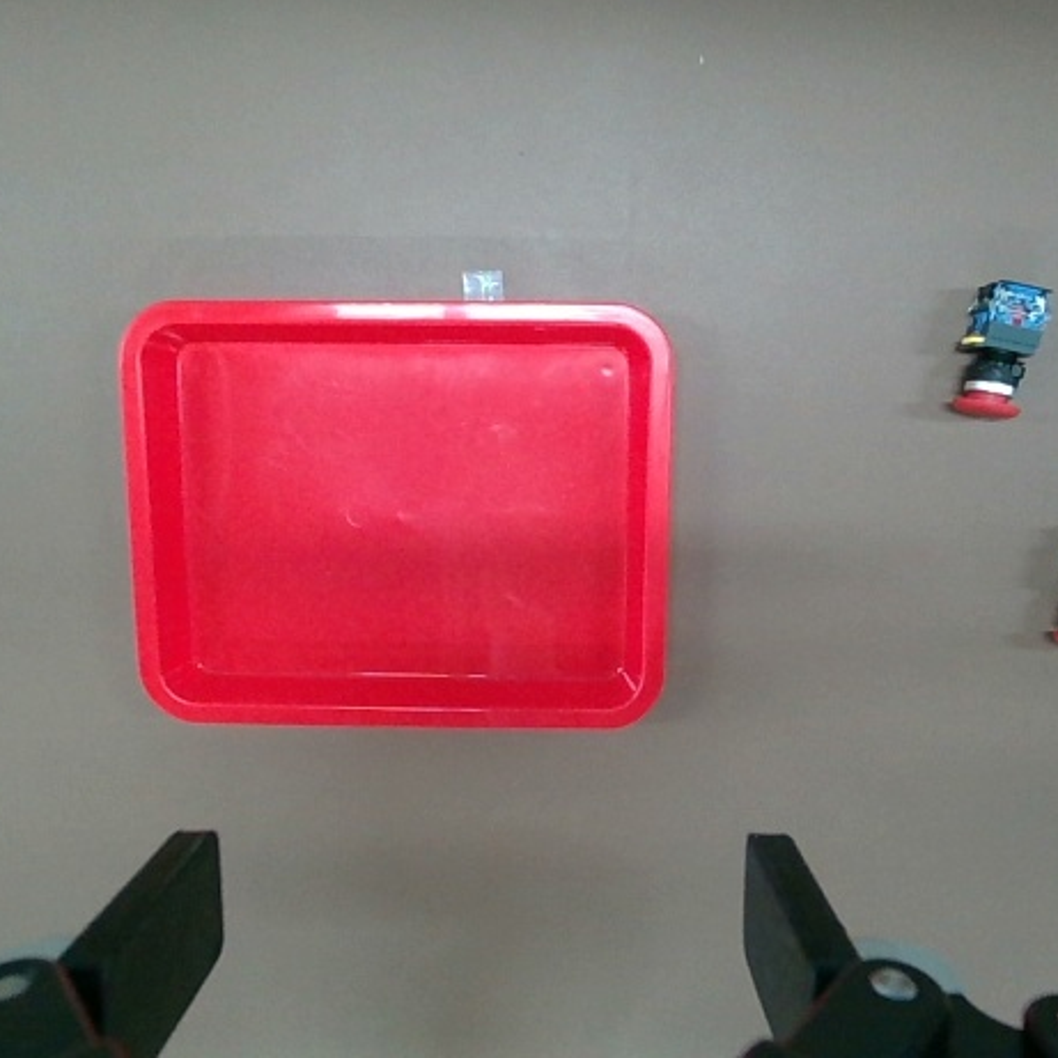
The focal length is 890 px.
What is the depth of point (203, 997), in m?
0.623
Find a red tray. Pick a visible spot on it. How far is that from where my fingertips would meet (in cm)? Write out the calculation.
Where the fingertips would meet: at (486, 853), depth ≈ 16.4 cm
Red tray: at (400, 506), depth ≈ 56.7 cm
Ahead = object depth - fingertip depth = 56.7 - 16.4 = 40.3 cm
Right of the fingertips ≈ -8.0 cm
Down from the fingertips ≈ -6.9 cm
Total distance = sqrt(ahead^2 + right^2 + down^2) = sqrt(40.3^2 + (-8.0)^2 + (-6.9)^2) = 41.7 cm
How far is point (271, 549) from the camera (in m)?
0.573
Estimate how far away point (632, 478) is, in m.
0.560
